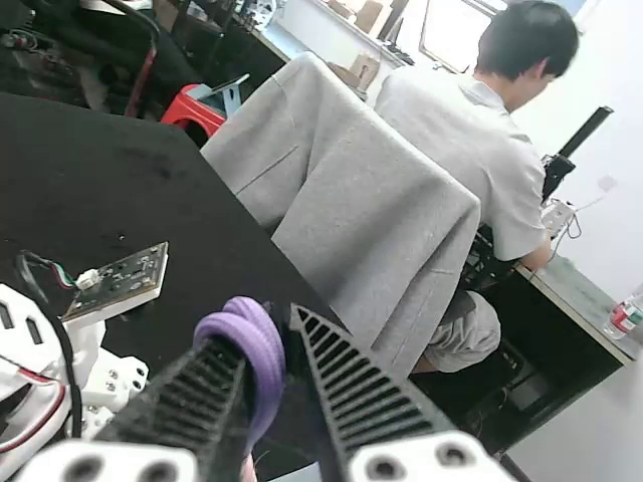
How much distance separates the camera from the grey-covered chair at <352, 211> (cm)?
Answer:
75.1
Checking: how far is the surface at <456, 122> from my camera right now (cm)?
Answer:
88.1
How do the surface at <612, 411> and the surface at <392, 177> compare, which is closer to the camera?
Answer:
surface at <392, 177>
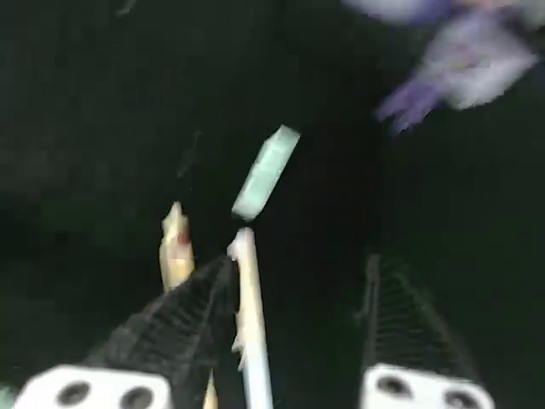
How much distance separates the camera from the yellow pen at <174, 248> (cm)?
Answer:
23.9
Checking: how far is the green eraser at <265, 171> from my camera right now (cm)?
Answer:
25.9
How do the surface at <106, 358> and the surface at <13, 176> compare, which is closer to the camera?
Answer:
surface at <106, 358>
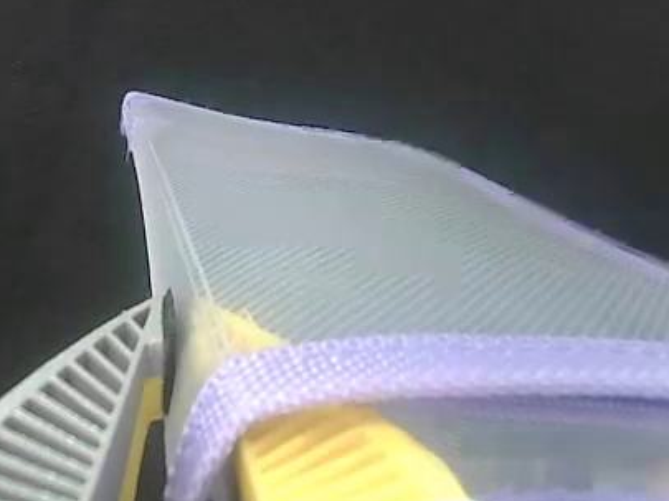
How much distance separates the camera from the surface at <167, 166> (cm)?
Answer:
22.5
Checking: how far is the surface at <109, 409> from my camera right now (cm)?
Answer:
10.4
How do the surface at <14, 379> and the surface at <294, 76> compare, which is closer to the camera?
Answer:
surface at <14, 379>
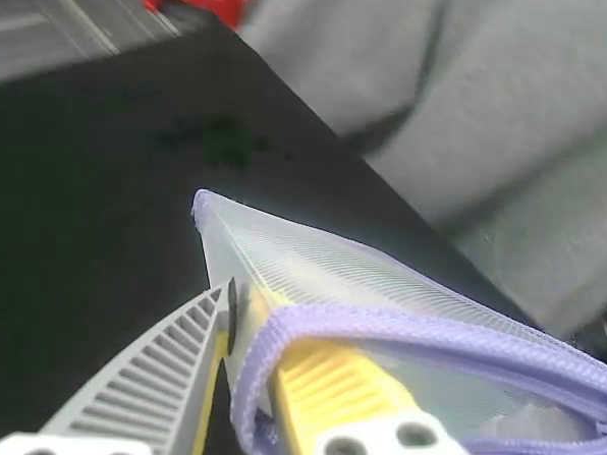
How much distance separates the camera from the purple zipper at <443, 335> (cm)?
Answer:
11.4
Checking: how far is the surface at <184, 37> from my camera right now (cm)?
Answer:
52.1
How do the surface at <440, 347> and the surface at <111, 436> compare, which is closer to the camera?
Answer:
surface at <111, 436>
